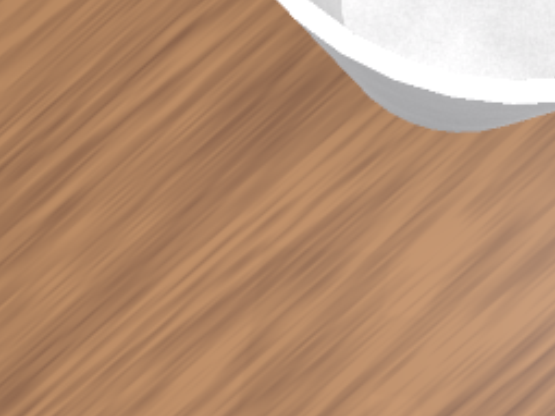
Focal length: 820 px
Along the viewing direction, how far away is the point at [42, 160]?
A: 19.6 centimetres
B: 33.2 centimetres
A
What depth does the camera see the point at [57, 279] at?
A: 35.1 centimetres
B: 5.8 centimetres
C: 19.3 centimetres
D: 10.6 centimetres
C
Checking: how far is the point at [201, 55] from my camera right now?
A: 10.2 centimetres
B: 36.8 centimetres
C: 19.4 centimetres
C
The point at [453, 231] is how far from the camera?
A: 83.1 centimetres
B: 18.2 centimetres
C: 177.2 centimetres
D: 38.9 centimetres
B
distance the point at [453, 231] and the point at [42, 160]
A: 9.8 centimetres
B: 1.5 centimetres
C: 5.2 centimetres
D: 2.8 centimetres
A
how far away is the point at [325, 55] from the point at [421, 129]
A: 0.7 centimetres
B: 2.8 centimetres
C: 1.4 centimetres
B
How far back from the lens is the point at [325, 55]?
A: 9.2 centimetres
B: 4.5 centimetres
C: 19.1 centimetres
C
